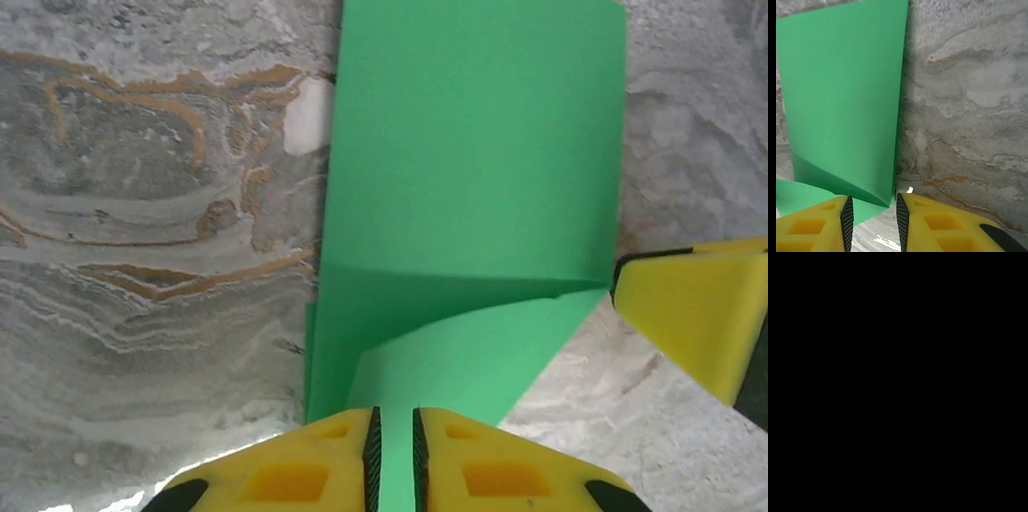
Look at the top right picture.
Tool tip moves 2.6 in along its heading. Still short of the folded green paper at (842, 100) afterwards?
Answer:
No
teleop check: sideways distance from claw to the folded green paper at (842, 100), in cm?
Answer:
1.7 cm left
